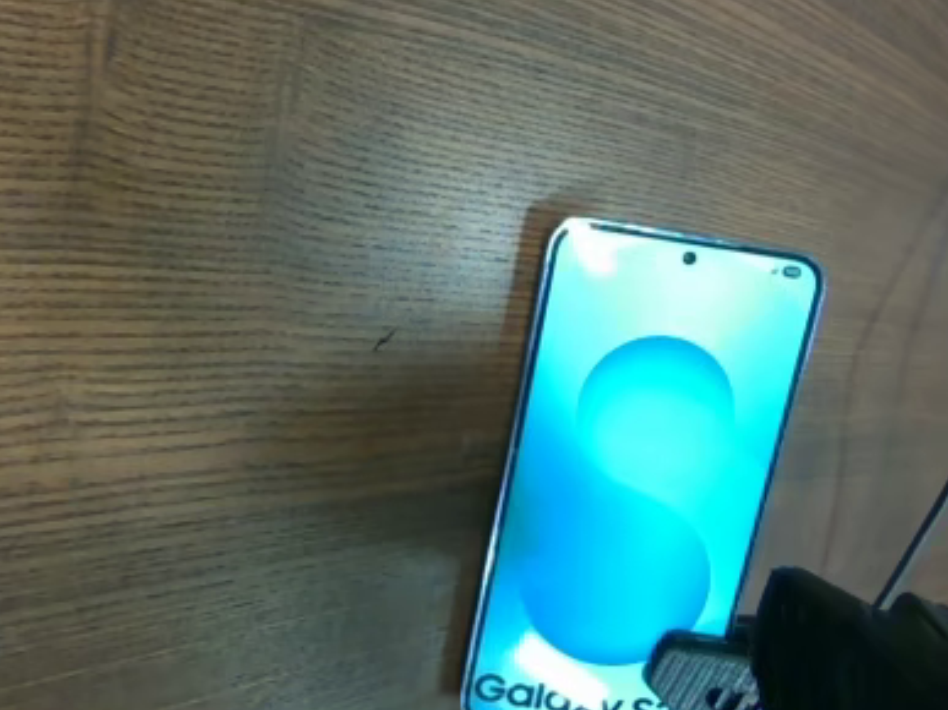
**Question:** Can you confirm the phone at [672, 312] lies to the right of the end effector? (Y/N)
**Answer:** Y

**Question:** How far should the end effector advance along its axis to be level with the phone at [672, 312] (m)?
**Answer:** About 0.109 metres.

